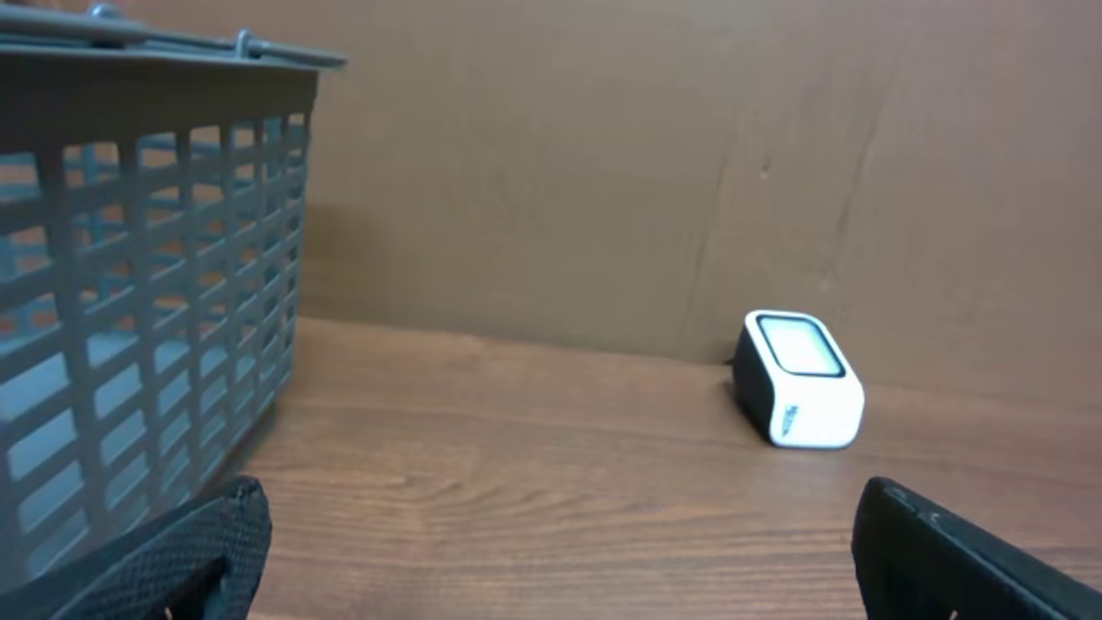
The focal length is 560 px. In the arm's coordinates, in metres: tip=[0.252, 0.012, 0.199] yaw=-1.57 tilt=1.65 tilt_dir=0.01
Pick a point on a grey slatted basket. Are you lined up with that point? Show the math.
Grey slatted basket: pixel (155, 117)
Where the gripper would land, going straight down: below the picture
Offset right in the picture: about -0.157 m
Offset up in the picture: about 0.147 m
Picture right, in the arm's axes = (cos(yaw), sin(yaw)) = (cos(-1.57), sin(-1.57)) = (0.001, -1.000)
Picture up, in the arm's axes = (-sin(yaw), cos(yaw)) = (1.000, 0.001)
Move = offset right * picture right + offset up * picture up = -0.157 * (0.001, -1.000) + 0.147 * (1.000, 0.001) = (0.147, 0.157) m
New position = tip + move = (0.252, 0.012) + (0.147, 0.157) = (0.399, 0.169) m
Length of the move = sqrt(0.147^2 + 0.157^2) = 0.215 m
Lined up (within 0.02 m)? 0.215 >= 0.02, so no
